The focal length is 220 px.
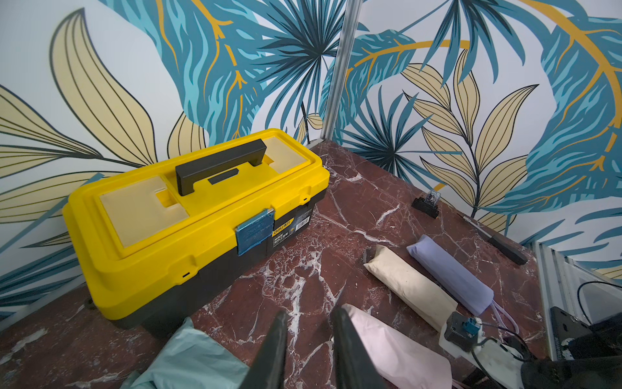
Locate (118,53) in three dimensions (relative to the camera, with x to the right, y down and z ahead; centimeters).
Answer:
(-26.5, -18.1, 29.9)

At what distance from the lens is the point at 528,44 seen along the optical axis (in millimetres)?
478

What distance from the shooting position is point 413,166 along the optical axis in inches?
29.47

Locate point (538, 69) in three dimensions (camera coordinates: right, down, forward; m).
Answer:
(0.509, -0.260, 0.484)

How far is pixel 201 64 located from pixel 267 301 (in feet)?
1.374

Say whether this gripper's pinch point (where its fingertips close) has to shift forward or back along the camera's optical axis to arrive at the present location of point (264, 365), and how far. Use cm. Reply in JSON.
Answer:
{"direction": "back", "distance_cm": 3.1}

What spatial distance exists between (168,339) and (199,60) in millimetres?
432

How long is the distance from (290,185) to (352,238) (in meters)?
0.246

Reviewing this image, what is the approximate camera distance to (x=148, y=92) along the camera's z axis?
348 millimetres

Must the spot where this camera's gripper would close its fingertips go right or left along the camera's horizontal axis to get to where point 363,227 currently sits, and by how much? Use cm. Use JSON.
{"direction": "right", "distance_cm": 13.7}

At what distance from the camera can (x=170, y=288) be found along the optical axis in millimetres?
256

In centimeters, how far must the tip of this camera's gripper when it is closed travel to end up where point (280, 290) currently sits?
33.7

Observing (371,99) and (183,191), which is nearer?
(183,191)

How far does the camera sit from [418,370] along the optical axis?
0.314 meters

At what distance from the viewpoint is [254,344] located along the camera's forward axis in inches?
13.37

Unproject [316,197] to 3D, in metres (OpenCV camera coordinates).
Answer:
(0.011, 0.007, 0.427)

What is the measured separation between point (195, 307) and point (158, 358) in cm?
7.0

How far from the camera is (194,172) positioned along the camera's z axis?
27.0 centimetres

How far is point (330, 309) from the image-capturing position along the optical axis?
1.310 ft

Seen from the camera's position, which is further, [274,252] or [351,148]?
[351,148]

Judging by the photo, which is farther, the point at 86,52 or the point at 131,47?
the point at 131,47

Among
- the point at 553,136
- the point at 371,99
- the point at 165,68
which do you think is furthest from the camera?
the point at 371,99

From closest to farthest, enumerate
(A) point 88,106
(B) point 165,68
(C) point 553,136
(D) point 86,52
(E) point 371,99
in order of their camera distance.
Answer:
(D) point 86,52 < (A) point 88,106 < (B) point 165,68 < (C) point 553,136 < (E) point 371,99

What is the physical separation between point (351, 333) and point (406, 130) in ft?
2.433

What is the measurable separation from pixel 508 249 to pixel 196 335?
73.3 cm

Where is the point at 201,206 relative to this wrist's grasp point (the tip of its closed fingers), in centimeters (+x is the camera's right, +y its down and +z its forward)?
(-14.4, -3.4, 19.1)

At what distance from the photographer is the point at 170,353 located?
286 millimetres
